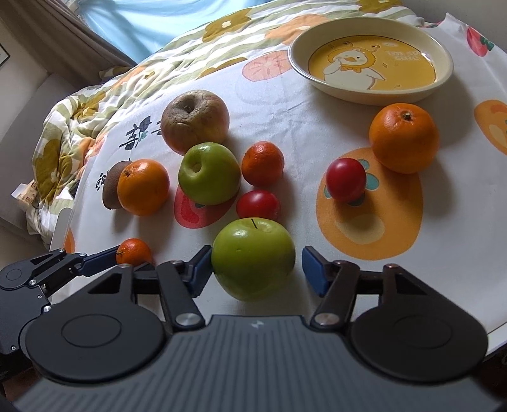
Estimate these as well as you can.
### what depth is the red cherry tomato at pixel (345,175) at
15.9 centimeters

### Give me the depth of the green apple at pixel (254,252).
11.7 centimeters

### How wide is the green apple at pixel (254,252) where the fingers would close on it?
4.6 centimeters

